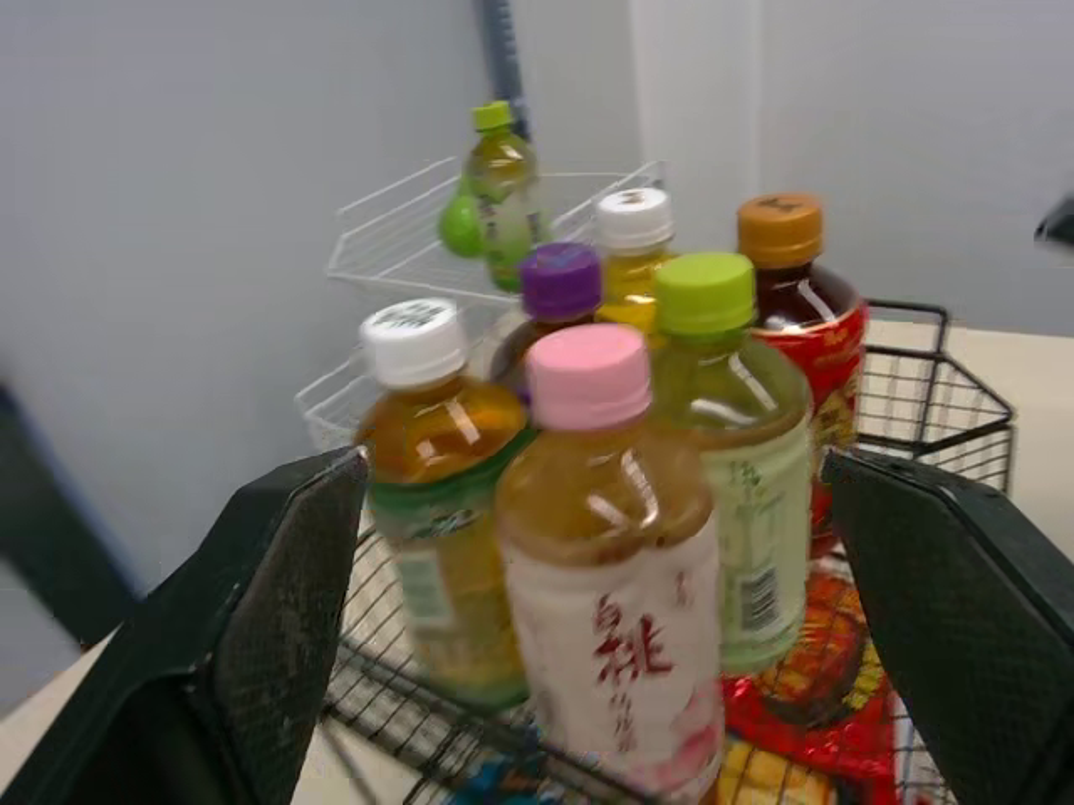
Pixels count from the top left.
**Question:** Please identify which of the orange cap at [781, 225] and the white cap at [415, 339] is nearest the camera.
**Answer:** white cap

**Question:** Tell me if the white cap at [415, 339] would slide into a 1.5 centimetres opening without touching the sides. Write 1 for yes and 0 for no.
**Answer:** 0

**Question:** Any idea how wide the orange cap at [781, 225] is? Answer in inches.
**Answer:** 1.1

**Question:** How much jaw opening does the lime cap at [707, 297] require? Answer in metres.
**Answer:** 0.029

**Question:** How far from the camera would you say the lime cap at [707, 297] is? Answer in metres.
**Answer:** 0.193

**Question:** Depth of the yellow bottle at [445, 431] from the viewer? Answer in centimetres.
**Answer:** 20.4

